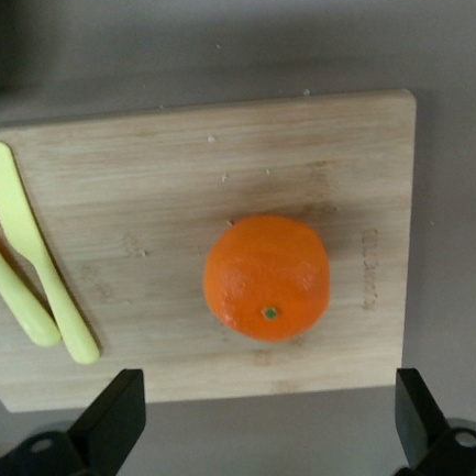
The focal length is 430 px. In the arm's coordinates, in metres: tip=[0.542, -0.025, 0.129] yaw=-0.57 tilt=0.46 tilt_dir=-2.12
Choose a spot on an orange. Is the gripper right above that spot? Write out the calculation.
Orange: pixel (267, 276)
Spot straight below the gripper: (275, 267)
Offset right in the picture ≈ -0.005 m
Offset up in the picture ≈ -0.004 m
Picture right, in the arm's axes = (cos(yaw), sin(yaw)) = (cos(-0.57), sin(-0.57)) = (0.842, -0.540)
Picture up, in the arm's axes = (-sin(yaw), cos(yaw)) = (0.540, 0.842)
Move = offset right × picture right + offset up × picture up = -0.005 × (0.842, -0.540) + (-0.004) × (0.540, 0.842) = (-0.006, -0.001) m
Goal = tip + move = (0.542, -0.025) + (-0.006, -0.001) = (0.536, -0.026) m
Length of the move = √((-0.006)² + (-0.001)²) = 0.006 m
Lined up (within 0.02 m)? 0.006 < 0.02, so yes
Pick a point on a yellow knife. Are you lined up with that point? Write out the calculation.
Yellow knife: pixel (40, 256)
Spot straight below the gripper: (275, 267)
Offset right in the picture ≈ -0.154 m
Offset up in the picture ≈ -0.021 m (as if seen from straight overhead; perspective puts the point's pixel above the landing spot)
Picture right, in the arm's axes = (cos(yaw), sin(yaw)) = (cos(-0.57), sin(-0.57)) = (0.842, -0.540)
Picture up, in the arm's axes = (-sin(yaw), cos(yaw)) = (0.540, 0.842)
Move = offset right × picture right + offset up × picture up = -0.154 × (0.842, -0.540) + (-0.021) × (0.540, 0.842) = (-0.141, 0.065) m
Goal = tip + move = (0.542, -0.025) + (-0.141, 0.065) = (0.401, 0.040) m
Length of the move = √((-0.141)² + 0.065²) = 0.155 m
Lined up (within 0.02 m)? 0.155 ≥ 0.02, so no
